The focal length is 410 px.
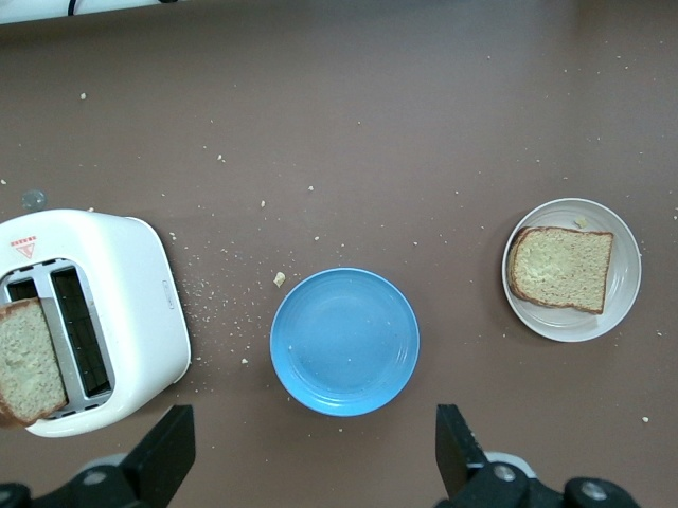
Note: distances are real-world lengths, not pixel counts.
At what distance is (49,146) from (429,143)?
1.697 ft

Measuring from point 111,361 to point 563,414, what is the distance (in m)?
0.583

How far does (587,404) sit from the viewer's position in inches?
22.93

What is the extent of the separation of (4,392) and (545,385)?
0.620m

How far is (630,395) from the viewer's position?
58.5cm

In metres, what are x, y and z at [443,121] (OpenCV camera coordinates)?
(0.141, -0.193, 0.573)

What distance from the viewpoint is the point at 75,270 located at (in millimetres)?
406

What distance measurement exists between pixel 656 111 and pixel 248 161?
585 millimetres

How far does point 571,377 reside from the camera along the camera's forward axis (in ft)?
1.908

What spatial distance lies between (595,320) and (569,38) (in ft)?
1.317

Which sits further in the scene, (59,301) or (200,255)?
(200,255)

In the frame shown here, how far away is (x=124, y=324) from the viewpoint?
1.316 ft

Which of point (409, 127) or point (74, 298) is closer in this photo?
point (74, 298)

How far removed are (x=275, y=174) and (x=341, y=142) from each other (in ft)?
0.330

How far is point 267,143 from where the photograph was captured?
0.562m

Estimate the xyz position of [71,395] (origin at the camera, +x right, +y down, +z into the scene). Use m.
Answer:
(-0.265, 0.134, 0.398)

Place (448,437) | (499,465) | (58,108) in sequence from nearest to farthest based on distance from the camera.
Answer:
1. (499,465)
2. (448,437)
3. (58,108)

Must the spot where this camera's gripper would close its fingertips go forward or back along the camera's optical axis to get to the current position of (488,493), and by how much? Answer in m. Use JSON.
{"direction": "back", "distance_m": 0.069}

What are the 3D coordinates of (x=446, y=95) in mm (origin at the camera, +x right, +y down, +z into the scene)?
(146, -229, 573)

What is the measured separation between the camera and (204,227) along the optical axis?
558 millimetres

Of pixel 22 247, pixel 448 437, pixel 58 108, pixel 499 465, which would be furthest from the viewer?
pixel 58 108

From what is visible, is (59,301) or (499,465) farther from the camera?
(59,301)

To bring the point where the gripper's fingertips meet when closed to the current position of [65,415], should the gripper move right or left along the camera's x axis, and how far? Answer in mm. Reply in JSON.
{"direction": "left", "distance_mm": 258}

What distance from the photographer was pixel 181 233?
0.557m

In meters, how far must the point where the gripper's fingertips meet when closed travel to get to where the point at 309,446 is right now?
0.448

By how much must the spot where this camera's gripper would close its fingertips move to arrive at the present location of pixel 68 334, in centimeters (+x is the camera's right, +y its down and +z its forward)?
(-25.9, 1.3, 23.5)

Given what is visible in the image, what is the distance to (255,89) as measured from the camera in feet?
1.840
